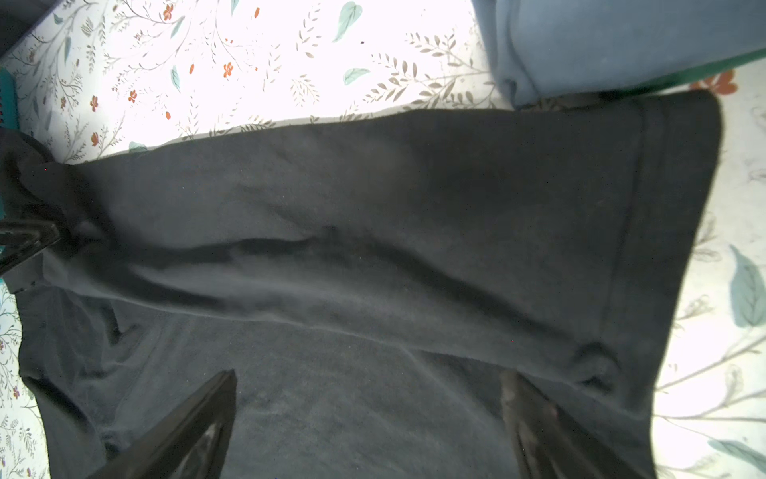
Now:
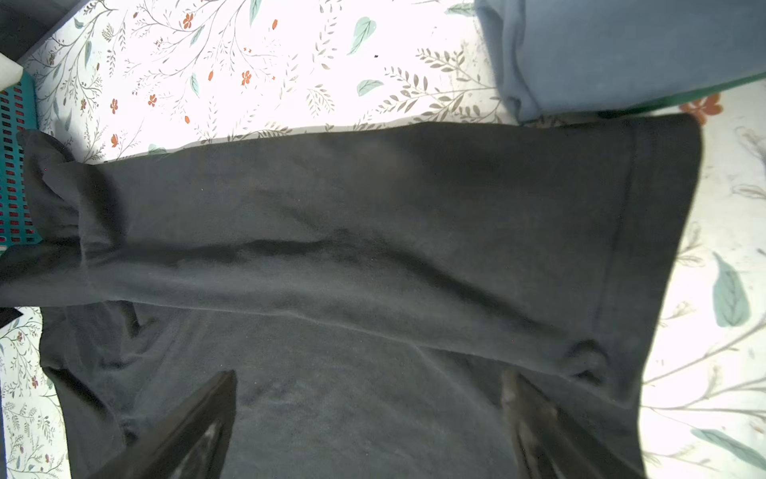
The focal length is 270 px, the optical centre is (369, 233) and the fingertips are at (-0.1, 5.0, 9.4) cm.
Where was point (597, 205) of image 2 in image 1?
[604, 195]
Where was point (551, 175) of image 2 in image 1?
[552, 162]
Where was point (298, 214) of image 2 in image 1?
[283, 211]
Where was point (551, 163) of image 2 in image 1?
[551, 149]
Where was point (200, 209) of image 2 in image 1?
[182, 208]
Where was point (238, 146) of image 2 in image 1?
[219, 141]
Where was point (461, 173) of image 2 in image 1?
[454, 164]
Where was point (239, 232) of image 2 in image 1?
[225, 232]
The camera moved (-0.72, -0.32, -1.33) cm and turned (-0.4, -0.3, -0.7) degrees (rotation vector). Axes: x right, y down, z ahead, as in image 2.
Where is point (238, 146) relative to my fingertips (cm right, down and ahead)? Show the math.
In image 1: (219, 141)
Lens distortion: small
Corrected for the turn = (219, 141) rotated by (0.4, 0.3, 0.7) degrees = (222, 137)
Parallax in x = 222 - 238 = -16 px
Pixels from centre = 222 - 369 = -147 px
Depth = (focal length * move right - pixels from centre * move ahead) / parallax = (270 * (-0.72) - (-147) * (-1.33)) / (-16) = (-194.4 - 195.51) / (-16) = -389.91 / (-16) = 24.4 cm
Right of the camera: about -11.8 cm
Down from the camera: about -7.4 cm
Offset = (right, down, depth) - fingertips = (-11.8, -7.4, 24.4) - (-0.1, 5.0, 9.4) = (-11.7, -12.4, 15.0) cm
Between the fingers? no
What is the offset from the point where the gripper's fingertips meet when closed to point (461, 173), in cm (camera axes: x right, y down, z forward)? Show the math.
In image 1: (454, 164)
Lens distortion: small
Corrected for the turn = (454, 164) rotated by (0.4, 0.3, 0.7) degrees = (457, 163)
Parallax in y = 163 - 173 = -10 px
Pixels from centre = 163 - 233 = -70 px
Depth = (focal length * move down - pixels from centre * move ahead) / parallax = (270 * (-0.32) - (-70) * (-1.33)) / (-10) = (-86.4 - 93.1) / (-10) = -179.5 / (-10) = 17.9 cm
Right of the camera: about 6.2 cm
Down from the camera: about -3.7 cm
Offset = (right, down, depth) - fingertips = (6.2, -3.7, 17.9) - (-0.1, 5.0, 9.4) = (6.3, -8.7, 8.5) cm
Between the fingers? no
